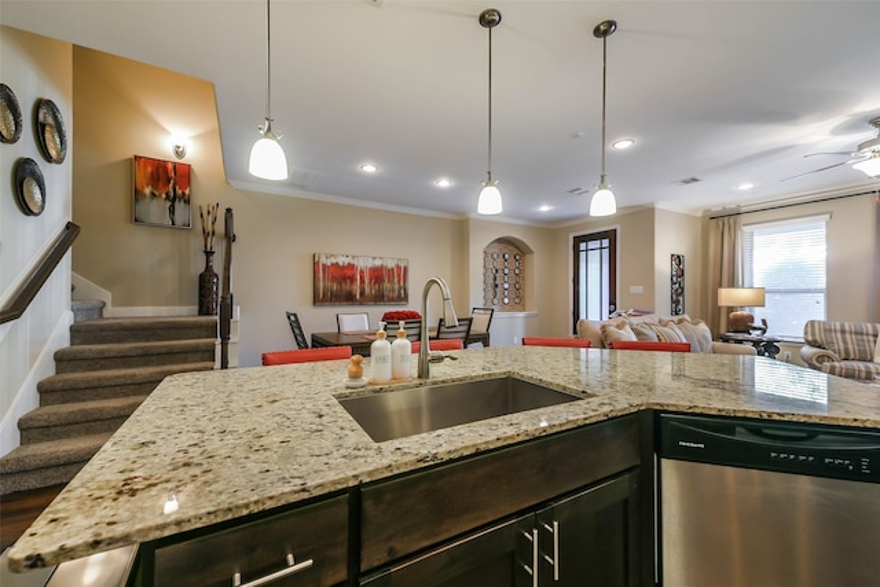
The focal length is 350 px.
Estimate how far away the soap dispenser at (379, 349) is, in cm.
129.8
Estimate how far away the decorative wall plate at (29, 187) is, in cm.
222.7
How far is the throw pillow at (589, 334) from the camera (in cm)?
376.2
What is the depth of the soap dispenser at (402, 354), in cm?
133.6
